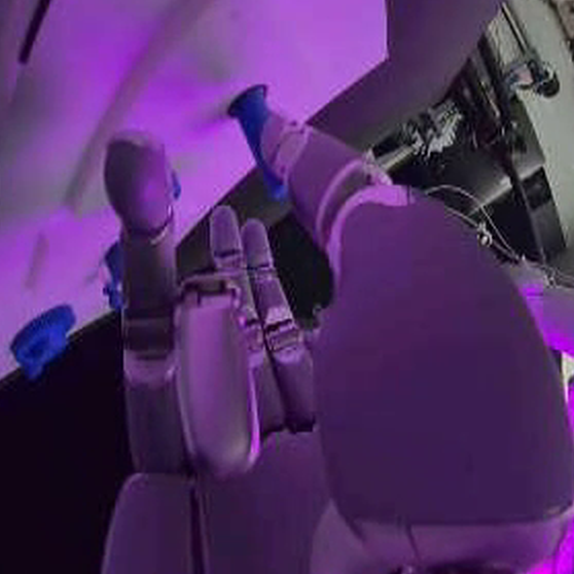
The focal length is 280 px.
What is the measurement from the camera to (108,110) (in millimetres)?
80

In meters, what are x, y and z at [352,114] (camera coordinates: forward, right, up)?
(0.279, 0.070, 0.156)

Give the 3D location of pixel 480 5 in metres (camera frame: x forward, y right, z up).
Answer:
(0.151, 0.163, 0.203)

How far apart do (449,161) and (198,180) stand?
1479mm

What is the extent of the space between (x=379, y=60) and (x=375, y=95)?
0.085m

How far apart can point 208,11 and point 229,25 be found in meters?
0.013

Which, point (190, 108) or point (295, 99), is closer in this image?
point (190, 108)

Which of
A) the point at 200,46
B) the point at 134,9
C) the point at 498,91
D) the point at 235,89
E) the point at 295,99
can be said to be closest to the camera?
the point at 134,9

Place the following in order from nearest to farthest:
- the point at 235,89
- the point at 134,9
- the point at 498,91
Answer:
the point at 134,9
the point at 235,89
the point at 498,91

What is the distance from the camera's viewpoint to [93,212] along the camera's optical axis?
0.126m

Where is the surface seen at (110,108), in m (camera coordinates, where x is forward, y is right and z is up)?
(0.080, -0.064, 0.048)

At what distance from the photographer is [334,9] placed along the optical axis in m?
0.102

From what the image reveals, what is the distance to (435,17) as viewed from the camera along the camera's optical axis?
0.151 metres

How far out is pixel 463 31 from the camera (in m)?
0.196

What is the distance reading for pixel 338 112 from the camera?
0.245 m

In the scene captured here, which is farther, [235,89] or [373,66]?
[373,66]

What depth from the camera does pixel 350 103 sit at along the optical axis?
0.792 feet

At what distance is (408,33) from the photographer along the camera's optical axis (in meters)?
0.160

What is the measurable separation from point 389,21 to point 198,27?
12.9cm

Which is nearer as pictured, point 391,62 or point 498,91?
point 391,62

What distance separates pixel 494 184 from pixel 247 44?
154.1cm

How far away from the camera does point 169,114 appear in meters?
0.101

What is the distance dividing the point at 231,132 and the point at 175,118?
5.0 centimetres
